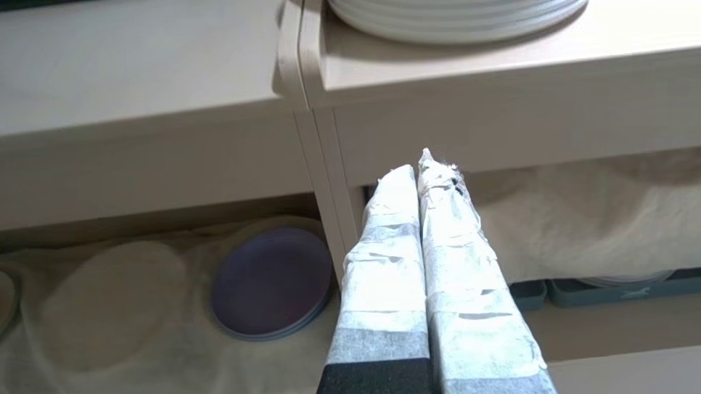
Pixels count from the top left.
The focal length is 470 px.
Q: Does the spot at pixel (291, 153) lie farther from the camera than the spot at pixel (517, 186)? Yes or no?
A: No
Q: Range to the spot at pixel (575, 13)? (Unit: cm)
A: Approx. 36.5 centimeters
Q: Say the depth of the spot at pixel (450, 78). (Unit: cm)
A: Approx. 32.9 centimeters
